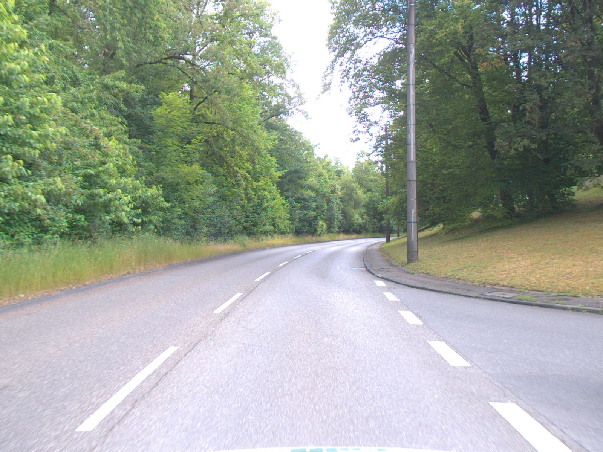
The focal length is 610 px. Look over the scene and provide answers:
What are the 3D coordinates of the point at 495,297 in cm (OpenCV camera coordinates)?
(417, 146, 1304)

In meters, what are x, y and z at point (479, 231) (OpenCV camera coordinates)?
(8.61, 0.28, 29.32)

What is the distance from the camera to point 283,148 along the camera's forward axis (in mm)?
61357

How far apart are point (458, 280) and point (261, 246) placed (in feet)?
82.5

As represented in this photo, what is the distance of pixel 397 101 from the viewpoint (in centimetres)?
2674

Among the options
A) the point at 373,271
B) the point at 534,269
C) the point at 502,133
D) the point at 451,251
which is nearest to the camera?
the point at 534,269

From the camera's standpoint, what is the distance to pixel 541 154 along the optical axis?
1061 inches

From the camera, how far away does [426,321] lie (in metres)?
10.3

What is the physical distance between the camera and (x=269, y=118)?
62.7 meters

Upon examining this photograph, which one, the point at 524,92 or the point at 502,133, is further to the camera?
the point at 524,92

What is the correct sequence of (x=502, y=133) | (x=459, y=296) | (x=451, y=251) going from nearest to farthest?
1. (x=459, y=296)
2. (x=451, y=251)
3. (x=502, y=133)

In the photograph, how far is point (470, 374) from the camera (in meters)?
6.43

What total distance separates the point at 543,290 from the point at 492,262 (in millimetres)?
4103

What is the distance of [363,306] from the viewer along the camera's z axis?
39.1 ft

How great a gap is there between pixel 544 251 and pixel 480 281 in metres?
3.38

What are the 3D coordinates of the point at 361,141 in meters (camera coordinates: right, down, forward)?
(2.79, -3.77, 28.41)

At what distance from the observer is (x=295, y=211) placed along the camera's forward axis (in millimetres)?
61015

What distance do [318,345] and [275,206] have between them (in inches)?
1726

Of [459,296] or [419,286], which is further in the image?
[419,286]

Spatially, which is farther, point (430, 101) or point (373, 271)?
point (430, 101)

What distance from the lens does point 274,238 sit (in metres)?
47.7

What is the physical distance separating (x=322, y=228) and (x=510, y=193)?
171 ft

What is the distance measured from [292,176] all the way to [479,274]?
158 ft
